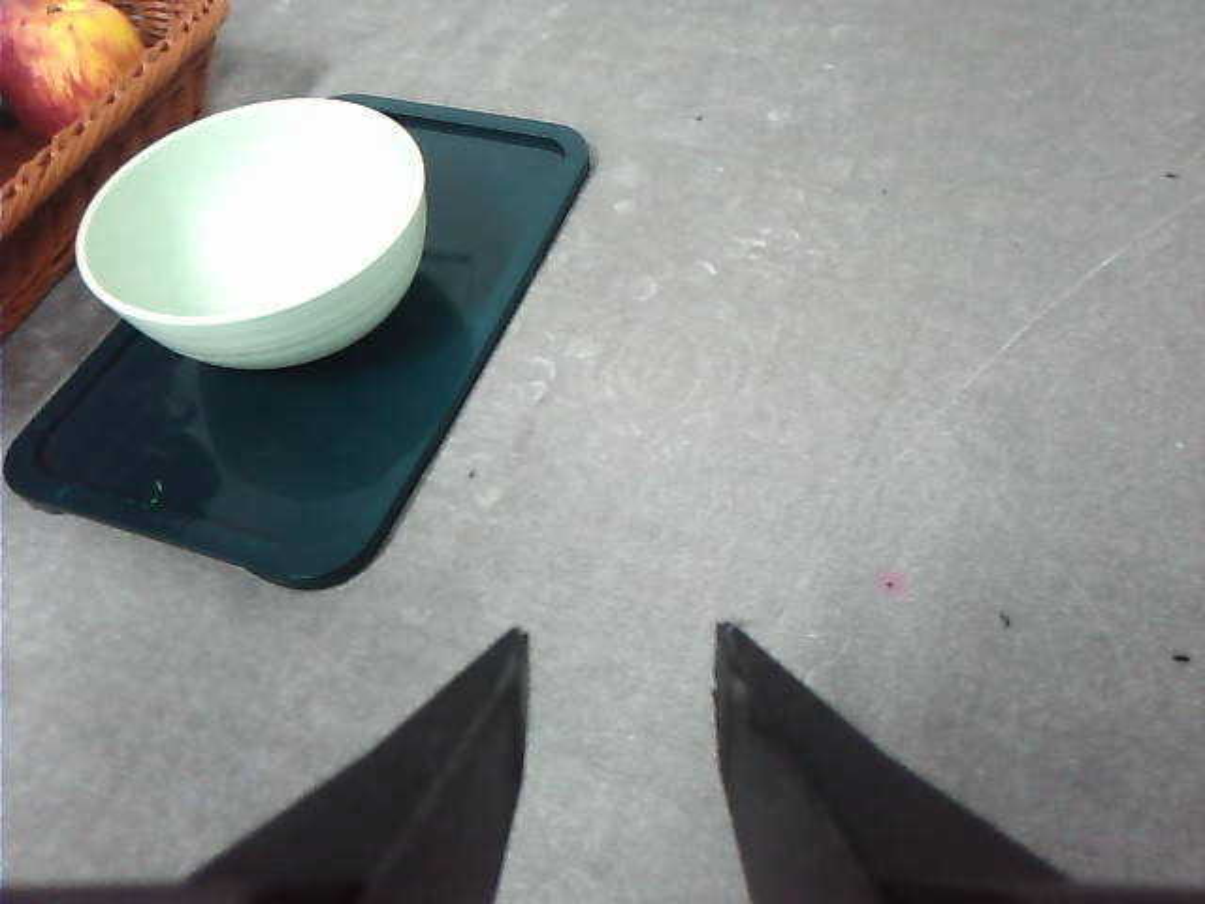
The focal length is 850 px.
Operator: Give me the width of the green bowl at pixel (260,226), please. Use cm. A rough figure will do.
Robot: 13
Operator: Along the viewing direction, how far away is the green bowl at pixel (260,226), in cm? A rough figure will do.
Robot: 38
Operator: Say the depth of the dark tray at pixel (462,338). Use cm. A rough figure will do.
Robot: 36
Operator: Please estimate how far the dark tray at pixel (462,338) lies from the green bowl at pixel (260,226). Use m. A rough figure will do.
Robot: 0.11
